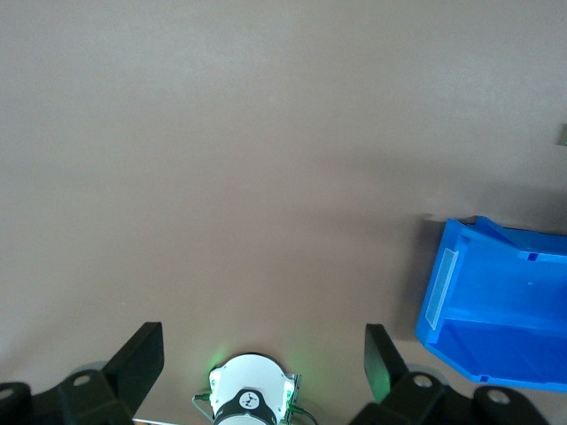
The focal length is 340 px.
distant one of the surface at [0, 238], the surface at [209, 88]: The surface at [0, 238]
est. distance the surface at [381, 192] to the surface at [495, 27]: 12 inches
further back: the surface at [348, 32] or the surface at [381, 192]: The surface at [381, 192]
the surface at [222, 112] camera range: 23 inches
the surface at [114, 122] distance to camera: 23 inches
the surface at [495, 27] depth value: 21 inches
